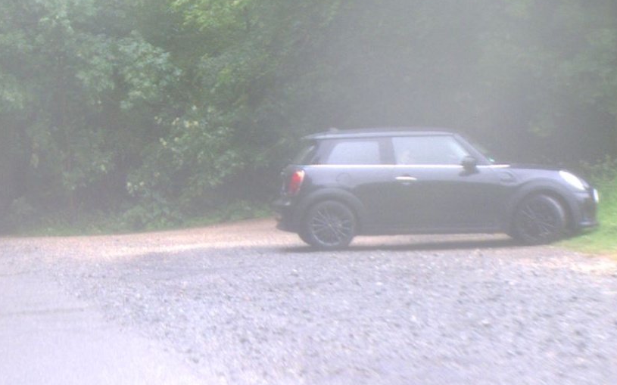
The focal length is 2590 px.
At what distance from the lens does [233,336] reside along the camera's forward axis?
1903 centimetres

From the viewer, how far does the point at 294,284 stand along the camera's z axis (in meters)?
25.1

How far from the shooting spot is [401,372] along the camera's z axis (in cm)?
1578

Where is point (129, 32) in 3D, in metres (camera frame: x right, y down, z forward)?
(-3.07, -2.74, 44.47)

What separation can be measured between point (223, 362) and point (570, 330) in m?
2.62

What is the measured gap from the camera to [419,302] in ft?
69.0

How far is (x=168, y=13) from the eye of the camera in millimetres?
44133

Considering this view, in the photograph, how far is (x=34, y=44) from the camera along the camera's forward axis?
41.7m

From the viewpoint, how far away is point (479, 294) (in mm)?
22055

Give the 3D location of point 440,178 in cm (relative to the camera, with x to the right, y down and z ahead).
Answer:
(155, -17, 3056)

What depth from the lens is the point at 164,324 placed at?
67.6ft

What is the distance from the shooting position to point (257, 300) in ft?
75.7

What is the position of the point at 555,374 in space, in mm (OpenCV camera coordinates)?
(1430, 1051, 15228)
